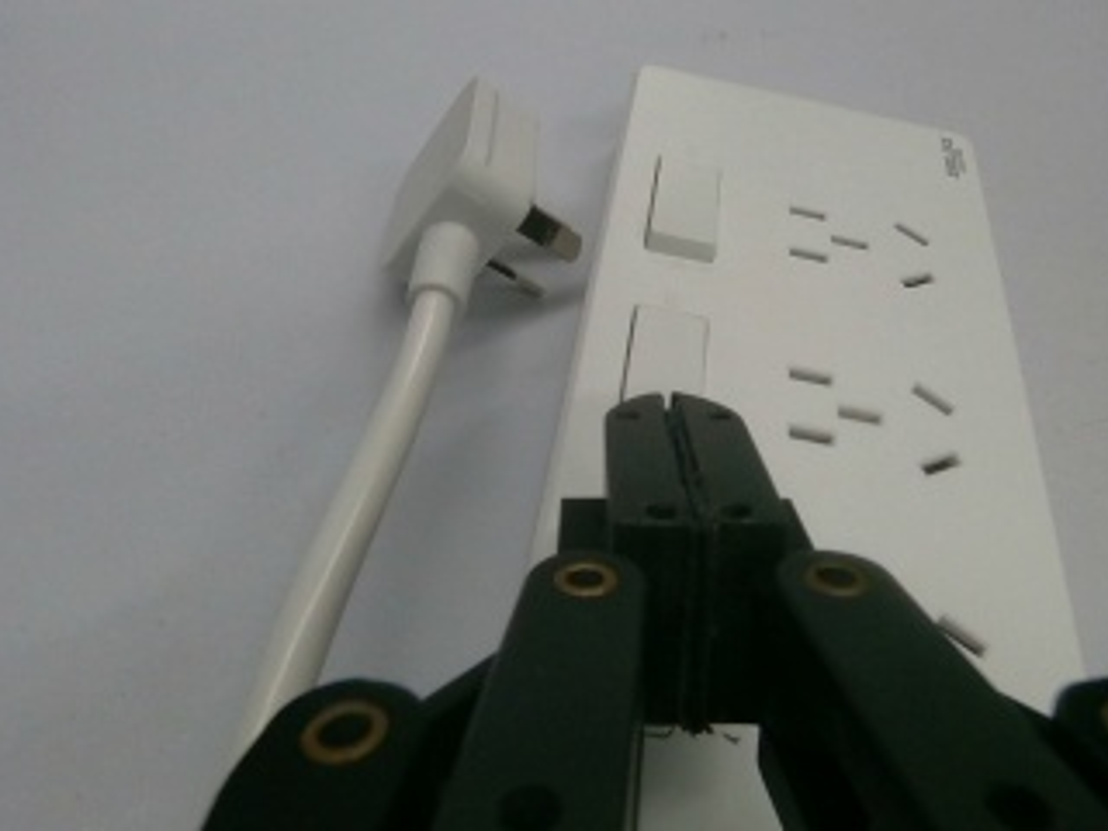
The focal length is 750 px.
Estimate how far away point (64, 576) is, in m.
0.123
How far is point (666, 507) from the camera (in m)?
0.080
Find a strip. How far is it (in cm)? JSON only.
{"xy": [860, 327], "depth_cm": 14.5}
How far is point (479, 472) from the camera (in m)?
0.145
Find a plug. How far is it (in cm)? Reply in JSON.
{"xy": [472, 185], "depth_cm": 13.7}
